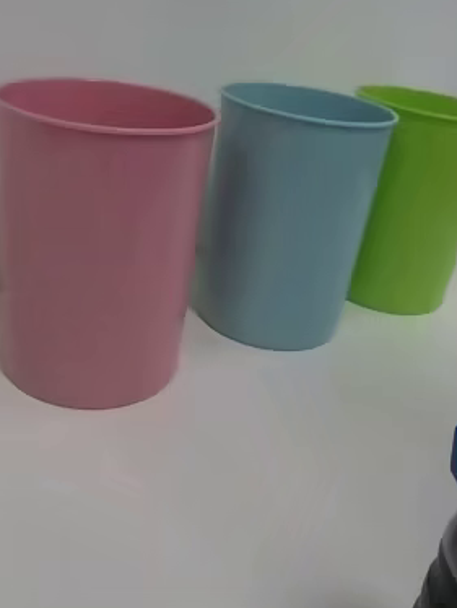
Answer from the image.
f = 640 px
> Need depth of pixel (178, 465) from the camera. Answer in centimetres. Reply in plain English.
Pixel (178, 465) appears at a camera distance of 46.2cm.
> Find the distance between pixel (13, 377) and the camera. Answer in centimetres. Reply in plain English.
The range from the camera to pixel (13, 377) is 51.2cm.
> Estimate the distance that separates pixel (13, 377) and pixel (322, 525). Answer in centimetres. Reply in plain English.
From pixel (13, 377) to pixel (322, 525) it is 26.3cm.
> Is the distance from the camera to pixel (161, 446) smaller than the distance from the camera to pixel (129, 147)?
No
